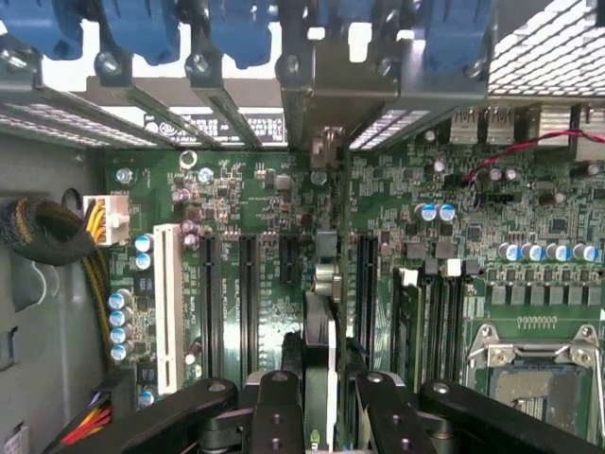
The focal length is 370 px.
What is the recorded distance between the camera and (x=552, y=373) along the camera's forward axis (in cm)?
20.3

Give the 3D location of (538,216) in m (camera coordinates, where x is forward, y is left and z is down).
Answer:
(0.197, -0.126, -0.008)

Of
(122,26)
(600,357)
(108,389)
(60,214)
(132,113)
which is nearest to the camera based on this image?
(122,26)

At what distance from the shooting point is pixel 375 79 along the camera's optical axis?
0.084m

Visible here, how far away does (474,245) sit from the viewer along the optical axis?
0.197 metres

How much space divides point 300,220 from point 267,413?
119 millimetres

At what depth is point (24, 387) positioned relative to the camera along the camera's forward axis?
0.146 m

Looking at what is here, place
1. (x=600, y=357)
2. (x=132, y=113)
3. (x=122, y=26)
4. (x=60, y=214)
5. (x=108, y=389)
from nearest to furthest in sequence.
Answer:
(x=122, y=26) → (x=132, y=113) → (x=60, y=214) → (x=108, y=389) → (x=600, y=357)

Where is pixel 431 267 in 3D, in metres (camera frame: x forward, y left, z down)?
(0.182, -0.064, 0.018)

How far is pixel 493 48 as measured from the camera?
8.5 cm

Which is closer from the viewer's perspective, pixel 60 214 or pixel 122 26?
pixel 122 26

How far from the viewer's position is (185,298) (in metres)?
0.196

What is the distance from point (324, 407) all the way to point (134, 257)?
0.413 feet

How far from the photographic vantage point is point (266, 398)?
9.3 cm

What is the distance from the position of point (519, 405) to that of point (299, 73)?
21.6 centimetres

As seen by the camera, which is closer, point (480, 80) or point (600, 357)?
point (480, 80)

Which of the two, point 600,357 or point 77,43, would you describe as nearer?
point 77,43

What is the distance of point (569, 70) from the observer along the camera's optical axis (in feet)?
0.408

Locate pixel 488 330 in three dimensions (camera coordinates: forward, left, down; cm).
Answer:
(20.1, -10.2, 5.4)

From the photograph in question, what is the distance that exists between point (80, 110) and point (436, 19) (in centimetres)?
9.7

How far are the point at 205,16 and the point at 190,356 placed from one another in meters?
0.162

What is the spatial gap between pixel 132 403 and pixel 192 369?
0.113 ft

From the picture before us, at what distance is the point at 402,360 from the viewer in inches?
7.85
